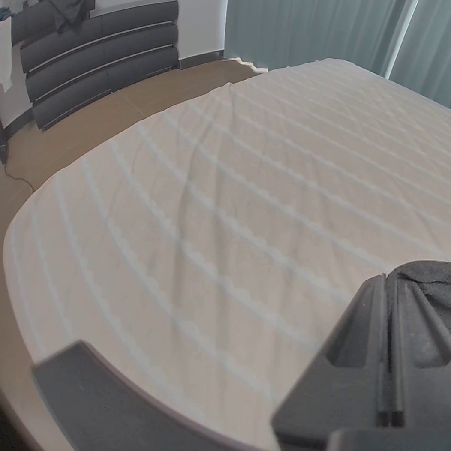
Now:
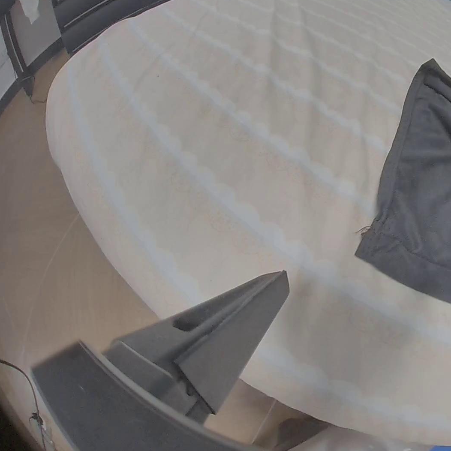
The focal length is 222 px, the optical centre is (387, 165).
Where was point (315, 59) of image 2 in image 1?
[221, 275]
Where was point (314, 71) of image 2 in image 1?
[218, 300]
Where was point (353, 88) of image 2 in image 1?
[262, 323]
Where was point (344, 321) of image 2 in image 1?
out of view
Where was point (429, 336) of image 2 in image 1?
out of view
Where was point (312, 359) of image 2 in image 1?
out of view
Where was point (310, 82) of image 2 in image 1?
[214, 320]
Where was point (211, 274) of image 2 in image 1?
out of view
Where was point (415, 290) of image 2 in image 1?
out of view
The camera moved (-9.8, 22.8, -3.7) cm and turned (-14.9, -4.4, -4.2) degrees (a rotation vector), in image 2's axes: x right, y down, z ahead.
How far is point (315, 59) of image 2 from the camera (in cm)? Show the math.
In image 1: (221, 275)
Lens distortion: too large to triangulate
Estimated depth ≈ 31.5 cm
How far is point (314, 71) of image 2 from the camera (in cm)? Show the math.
In image 1: (218, 300)
Lens distortion: too large to triangulate
Estimated depth ≈ 29.7 cm
